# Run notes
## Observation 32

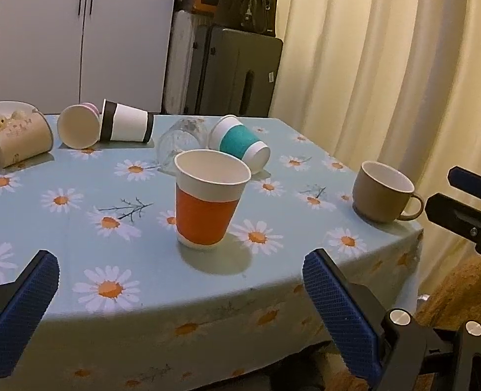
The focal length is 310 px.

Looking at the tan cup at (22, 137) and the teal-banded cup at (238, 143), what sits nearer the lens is the tan cup.
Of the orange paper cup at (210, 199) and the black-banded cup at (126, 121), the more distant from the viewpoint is the black-banded cup.
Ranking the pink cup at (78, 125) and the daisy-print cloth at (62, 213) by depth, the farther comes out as the pink cup.
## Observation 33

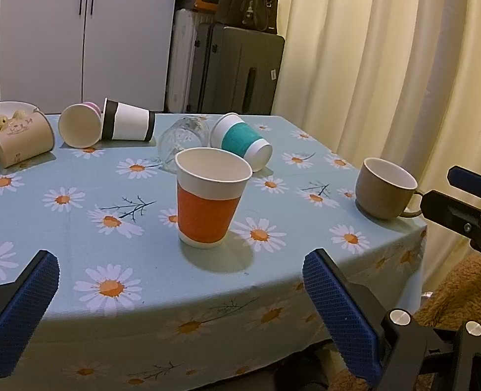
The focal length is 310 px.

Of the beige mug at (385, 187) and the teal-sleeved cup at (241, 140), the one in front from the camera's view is the beige mug.
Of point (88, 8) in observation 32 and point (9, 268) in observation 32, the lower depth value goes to point (9, 268) in observation 32.
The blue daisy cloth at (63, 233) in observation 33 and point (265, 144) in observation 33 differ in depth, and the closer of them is the blue daisy cloth at (63, 233) in observation 33.
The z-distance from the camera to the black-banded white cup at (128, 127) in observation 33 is nineteen inches.
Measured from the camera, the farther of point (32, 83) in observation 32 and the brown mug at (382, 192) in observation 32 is point (32, 83) in observation 32.
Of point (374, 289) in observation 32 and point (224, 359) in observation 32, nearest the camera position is point (224, 359) in observation 32.
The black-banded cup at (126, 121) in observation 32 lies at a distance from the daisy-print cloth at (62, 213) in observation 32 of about nine inches.
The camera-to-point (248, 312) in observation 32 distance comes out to thirteen inches.
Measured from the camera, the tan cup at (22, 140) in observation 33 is fourteen inches away.
